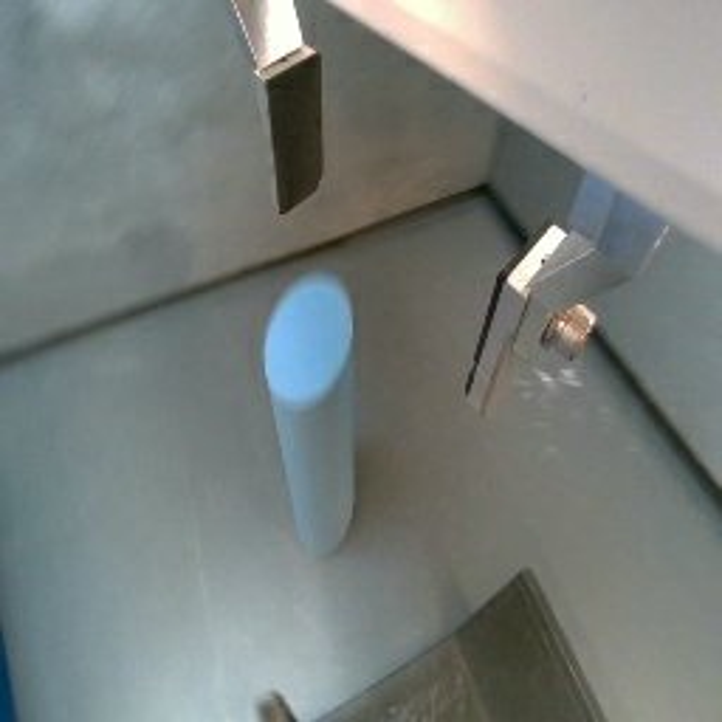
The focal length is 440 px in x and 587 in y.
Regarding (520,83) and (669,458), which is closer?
(520,83)

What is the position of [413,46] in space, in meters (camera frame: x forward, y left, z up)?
(0.082, -0.011, 0.045)

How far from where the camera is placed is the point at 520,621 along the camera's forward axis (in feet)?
0.563

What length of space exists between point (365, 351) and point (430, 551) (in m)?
0.100

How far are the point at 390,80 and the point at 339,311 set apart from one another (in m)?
0.210

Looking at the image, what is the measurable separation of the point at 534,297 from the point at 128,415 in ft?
0.765

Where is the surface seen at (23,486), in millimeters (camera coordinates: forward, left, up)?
(234, 176, -49)

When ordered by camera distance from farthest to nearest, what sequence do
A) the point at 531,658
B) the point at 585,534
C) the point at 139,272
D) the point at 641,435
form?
the point at 139,272 → the point at 641,435 → the point at 585,534 → the point at 531,658

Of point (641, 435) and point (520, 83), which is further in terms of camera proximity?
point (641, 435)

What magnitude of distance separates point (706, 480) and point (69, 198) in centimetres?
38.0

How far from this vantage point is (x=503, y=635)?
17.6 centimetres

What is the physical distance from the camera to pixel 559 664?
0.160m

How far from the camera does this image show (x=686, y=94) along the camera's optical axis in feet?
0.188

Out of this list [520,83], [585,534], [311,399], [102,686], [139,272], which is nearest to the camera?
[520,83]

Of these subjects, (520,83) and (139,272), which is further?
(139,272)

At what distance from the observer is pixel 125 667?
0.634ft

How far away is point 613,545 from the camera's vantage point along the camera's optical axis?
216mm

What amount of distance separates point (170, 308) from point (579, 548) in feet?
0.865

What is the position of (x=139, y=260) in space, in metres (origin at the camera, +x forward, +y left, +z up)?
(0.283, 0.137, 0.050)

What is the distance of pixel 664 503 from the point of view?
0.740ft

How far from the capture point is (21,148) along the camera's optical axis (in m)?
0.258

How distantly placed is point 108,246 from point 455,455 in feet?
0.763

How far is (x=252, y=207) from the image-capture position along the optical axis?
0.978 feet
